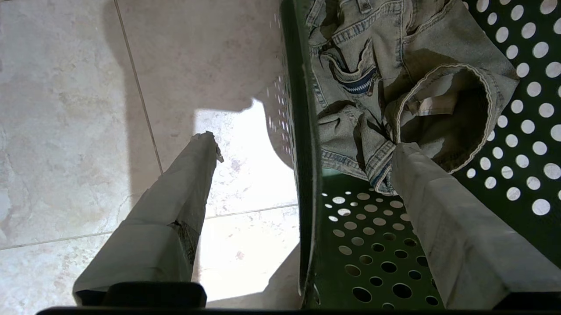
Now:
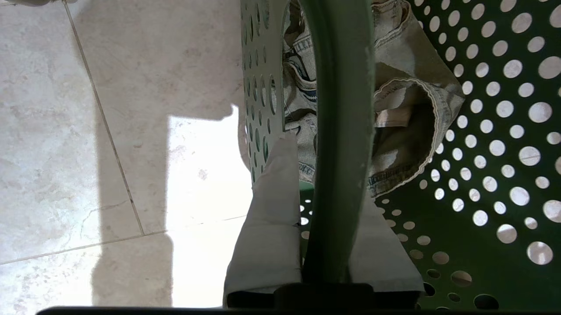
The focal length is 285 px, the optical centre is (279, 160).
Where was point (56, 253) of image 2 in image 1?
[94, 235]
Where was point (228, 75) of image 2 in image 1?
[266, 68]
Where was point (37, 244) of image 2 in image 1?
[77, 225]
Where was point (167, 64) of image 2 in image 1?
[207, 54]
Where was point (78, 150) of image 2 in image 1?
[118, 137]
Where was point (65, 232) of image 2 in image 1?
[103, 216]
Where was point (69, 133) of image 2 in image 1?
[111, 120]
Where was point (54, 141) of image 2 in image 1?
[96, 128]
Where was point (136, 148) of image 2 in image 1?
[173, 137]
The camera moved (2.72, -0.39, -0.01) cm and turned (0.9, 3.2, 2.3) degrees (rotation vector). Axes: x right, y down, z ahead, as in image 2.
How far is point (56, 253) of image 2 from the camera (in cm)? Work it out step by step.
In image 1: (94, 235)
Lens distortion: small
Without the rotation = (94, 235) rotated by (-0.9, -3.2, -2.3) degrees = (73, 251)
Shift in x = 73 - 56 = 17 px
Pixels from centre = 73 - 279 = -206 px
Depth = (focal length * move right - pixels from centre * move ahead) / shift = (285 * 2.72 - (-206) * (-0.01)) / 17 = (775.2 - 2.06) / 17 = 773.14 / 17 = 45.5 cm
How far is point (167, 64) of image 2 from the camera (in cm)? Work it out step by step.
In image 1: (207, 54)
Lens distortion: small
Without the rotation = (207, 54) rotated by (-0.9, -3.2, -2.3) degrees = (186, 61)
Shift in x = 186 - 167 = 19 px
Pixels from centre = 186 - 279 = -93 px
Depth = (focal length * move right - pixels from centre * move ahead) / shift = (285 * 2.72 - (-93) * (-0.01)) / 19 = (775.2 - 0.93) / 19 = 774.27 / 19 = 40.8 cm
